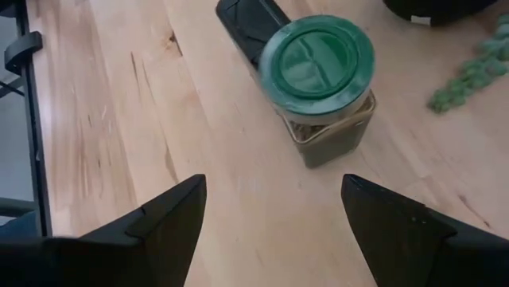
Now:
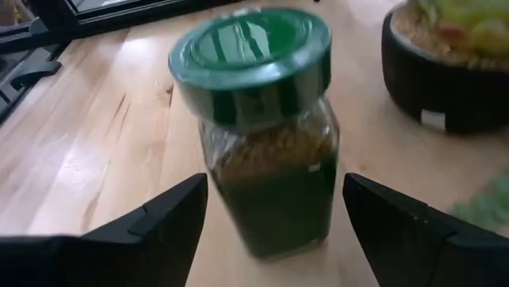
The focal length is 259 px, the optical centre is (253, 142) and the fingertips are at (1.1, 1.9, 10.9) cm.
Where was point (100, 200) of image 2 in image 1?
[171, 152]
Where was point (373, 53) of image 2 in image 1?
out of view
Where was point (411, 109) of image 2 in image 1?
[402, 14]
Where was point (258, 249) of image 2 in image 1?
[311, 165]
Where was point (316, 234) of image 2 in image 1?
[352, 146]
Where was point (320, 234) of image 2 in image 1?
[355, 145]
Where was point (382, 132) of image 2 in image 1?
[378, 38]
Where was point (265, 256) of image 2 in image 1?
[314, 167]
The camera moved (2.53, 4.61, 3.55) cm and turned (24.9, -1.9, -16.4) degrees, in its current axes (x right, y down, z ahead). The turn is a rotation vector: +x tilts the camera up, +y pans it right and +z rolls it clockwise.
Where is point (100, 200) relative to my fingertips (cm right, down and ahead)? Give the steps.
Same point in image 1: (171, 152)
Lens distortion: small
Corrected for the turn = (171, 152) rotated by (-24.9, 1.9, 16.4) degrees = (156, 246)
Shift in x = 156 − 100 = 56 px
Pixels from centre = 156 − 253 = -97 px
Depth = (focal length × move right − pixels from centre × move ahead) ÷ shift = (259 × 2.53 − (-97) × 3.55) ÷ 56 = (655.27 − (-344.35)) ÷ 56 = 999.62 ÷ 56 = 17.9 cm
Right of the camera = (x − centre x) × depth ÷ focal length = (100 − 253) × 17.9 ÷ 259 = -10.6 cm
Down from the camera = (y − centre y) × depth ÷ focal length = (200 − 142) × 17.9 ÷ 259 = 4.0 cm
Offset = (right, down, depth) − fingertips = (-10.6, 4.0, 17.9) − (1.1, 1.9, 10.9) = (-11.7, 2.1, 7.0) cm
Is that point where the fingertips would close? no
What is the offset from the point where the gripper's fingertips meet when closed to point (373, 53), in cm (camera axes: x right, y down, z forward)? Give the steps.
Same point in image 1: out of view, so can't triangulate
Estimated depth ≈ 23.9 cm
Right of the camera = (x − centre x) × depth ÷ focal length = (373 − 253) × 23.9 ÷ 259 = 11.1 cm
Down from the camera = (y − centre y) × depth ÷ focal length = (53 − 142) × 23.9 ÷ 259 = -8.2 cm
Offset = (right, down, depth) − fingertips = (11.1, -8.2, 23.9) − (1.1, 1.9, 10.9) = (10.0, -10.1, 13.0) cm
Is that point where the fingertips would close? no
